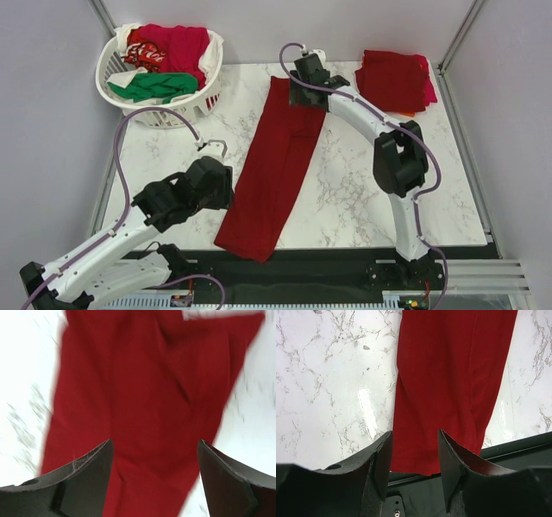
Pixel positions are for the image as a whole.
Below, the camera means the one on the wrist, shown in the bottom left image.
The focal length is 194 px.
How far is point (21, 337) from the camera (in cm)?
26.4
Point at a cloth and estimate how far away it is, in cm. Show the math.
Location: (147, 388)
Edges: (52, 404), (218, 428)
Size in pixels = √((218 - 52)² + (428 - 404)²) = 168 px
True size ≈ 20.7 cm
Depth = focal length × true size / size in pixels = 194 × 20.7 / 168 = 23.9 cm
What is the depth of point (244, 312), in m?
0.238
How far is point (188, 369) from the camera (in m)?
0.231
